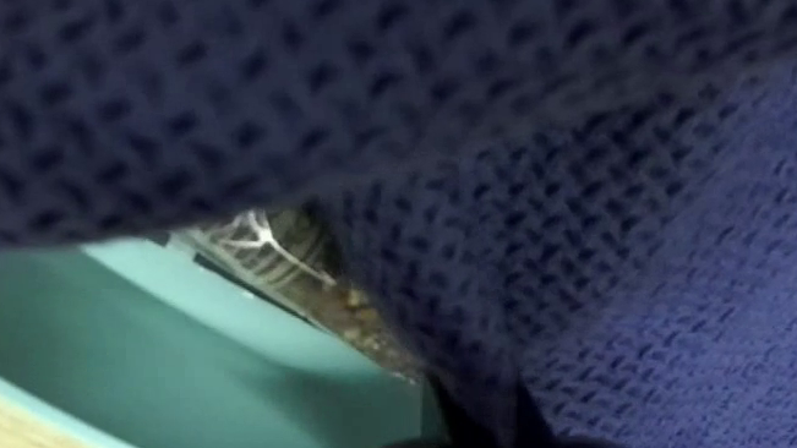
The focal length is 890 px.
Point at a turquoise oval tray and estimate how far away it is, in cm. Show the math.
Location: (156, 373)
Edge pixels: (69, 432), (165, 249)
Apparent size = √((165 - 69)² + (432 - 249)²) = 207 px
Actual size ≈ 4.3 cm
Distance = focal length × actual size / apparent size = 890 × 4.3 / 207 = 18.5 cm
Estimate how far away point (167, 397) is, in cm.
18.5
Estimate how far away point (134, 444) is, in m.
0.173
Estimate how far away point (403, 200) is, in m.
0.133
